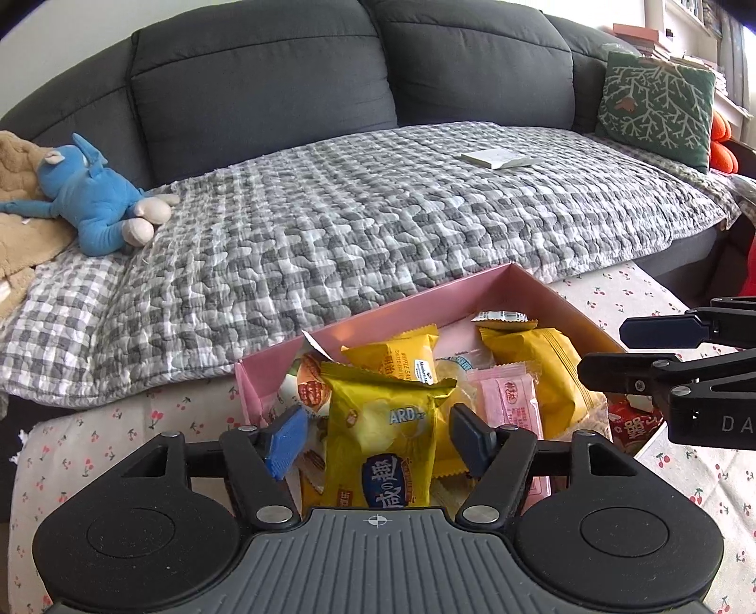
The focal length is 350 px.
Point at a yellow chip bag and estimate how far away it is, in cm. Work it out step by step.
Position in the image: (382, 418)
Endpoints: (328, 434), (436, 437)
Apparent size = sqrt((436 - 328)^2 + (437 - 434)^2) = 108 px
True size: about 5.5 cm
Depth = focal length * true size / apparent size = 350 * 5.5 / 108 = 17.8 cm
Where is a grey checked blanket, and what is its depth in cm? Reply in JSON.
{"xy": [274, 246], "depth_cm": 32.6}
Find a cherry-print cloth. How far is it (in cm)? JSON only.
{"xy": [98, 446], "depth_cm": 22.8}
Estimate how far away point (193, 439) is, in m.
0.24
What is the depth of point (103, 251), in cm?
40.5
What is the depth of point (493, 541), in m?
0.05
